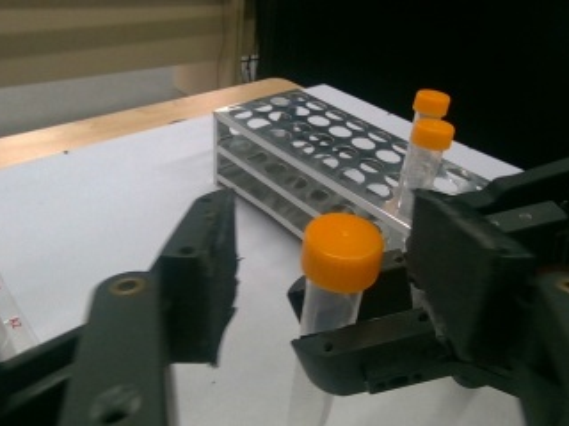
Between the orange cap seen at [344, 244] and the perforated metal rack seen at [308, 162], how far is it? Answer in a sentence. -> In the real scene, the perforated metal rack seen at [308, 162] and the orange cap seen at [344, 244] are separated by 178 mm, point to point.
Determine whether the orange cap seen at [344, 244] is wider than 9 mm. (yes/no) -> Yes
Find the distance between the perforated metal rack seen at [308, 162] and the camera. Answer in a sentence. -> From the viewpoint of this photo, the perforated metal rack seen at [308, 162] is 270 mm away.
